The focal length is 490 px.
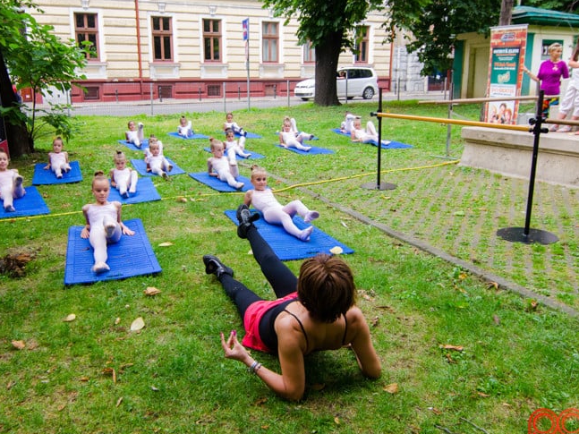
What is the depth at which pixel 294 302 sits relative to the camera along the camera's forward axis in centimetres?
318

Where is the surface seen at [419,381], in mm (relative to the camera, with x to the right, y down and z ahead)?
(836, 1070, 3360)

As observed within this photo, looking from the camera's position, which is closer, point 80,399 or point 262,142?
point 80,399

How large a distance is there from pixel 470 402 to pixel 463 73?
973 inches

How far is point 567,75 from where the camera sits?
1019cm

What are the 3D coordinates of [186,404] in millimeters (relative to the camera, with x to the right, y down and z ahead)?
(-642, 1154, 3063)

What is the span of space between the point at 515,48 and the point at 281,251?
425 inches

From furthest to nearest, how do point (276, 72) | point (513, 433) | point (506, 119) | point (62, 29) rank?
point (276, 72)
point (62, 29)
point (506, 119)
point (513, 433)

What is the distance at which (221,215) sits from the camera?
23.1ft

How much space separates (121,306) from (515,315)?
328cm

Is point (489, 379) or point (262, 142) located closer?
point (489, 379)

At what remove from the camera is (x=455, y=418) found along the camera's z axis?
120 inches

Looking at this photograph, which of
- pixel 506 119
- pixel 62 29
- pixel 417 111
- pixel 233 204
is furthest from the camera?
pixel 62 29

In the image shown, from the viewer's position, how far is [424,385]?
10.9 feet

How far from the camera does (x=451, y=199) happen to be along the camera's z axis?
25.4 feet

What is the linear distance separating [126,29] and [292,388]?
28.0m

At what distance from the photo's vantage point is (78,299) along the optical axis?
436 cm

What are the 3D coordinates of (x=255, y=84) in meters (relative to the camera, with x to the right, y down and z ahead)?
(-2.20, -8.47, 31.12)

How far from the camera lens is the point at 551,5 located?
28604 millimetres

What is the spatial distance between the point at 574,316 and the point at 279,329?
2593 mm

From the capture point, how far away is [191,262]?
5.23 metres

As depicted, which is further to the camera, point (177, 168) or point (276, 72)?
point (276, 72)

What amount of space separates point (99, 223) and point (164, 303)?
1.54m
